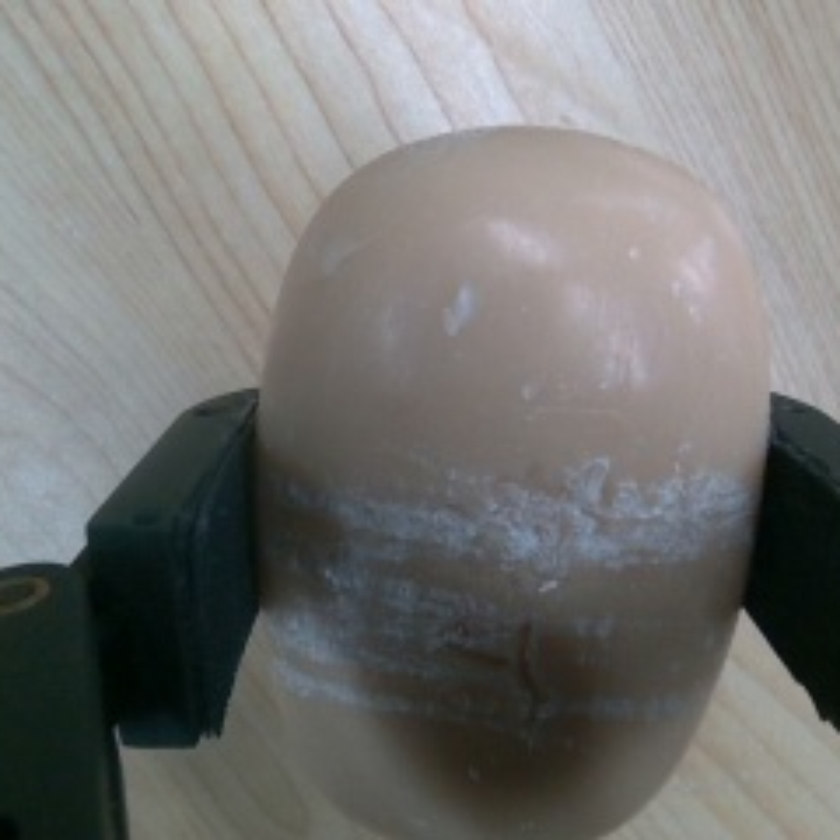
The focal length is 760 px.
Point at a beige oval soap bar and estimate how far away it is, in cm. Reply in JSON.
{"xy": [509, 425], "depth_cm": 6.5}
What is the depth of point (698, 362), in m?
0.069
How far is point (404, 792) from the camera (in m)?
0.077
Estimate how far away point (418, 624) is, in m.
0.071
